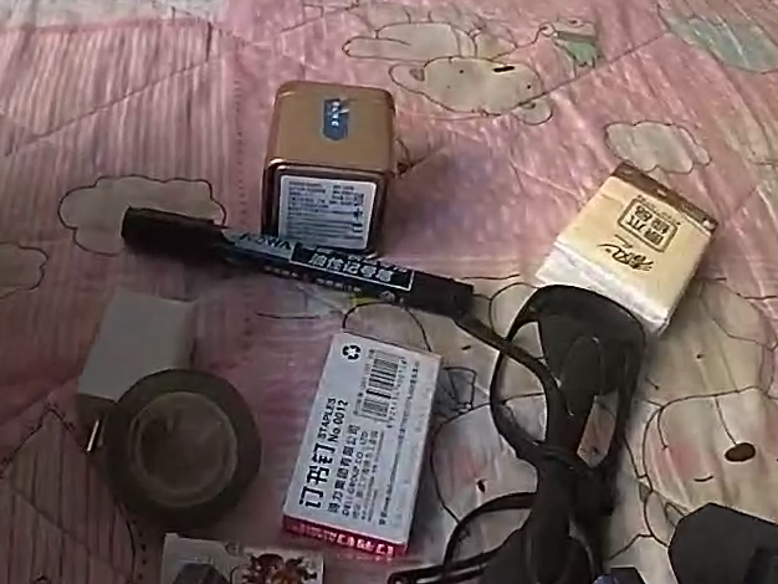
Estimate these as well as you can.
<question>How much is the width of the box at x=357, y=474 (cm)? Round it. Write numbers in words.</question>
<answer>Four centimetres.</answer>
<question>What's the distance to the box at x=357, y=474 from the camera position (cm)? Round it. Write numbers in words.</question>
<answer>Twenty-three centimetres.</answer>
<question>please estimate depth for the marker
Give it in cm. Round it. Write numbers in words.</question>
<answer>Twenty-seven centimetres.</answer>
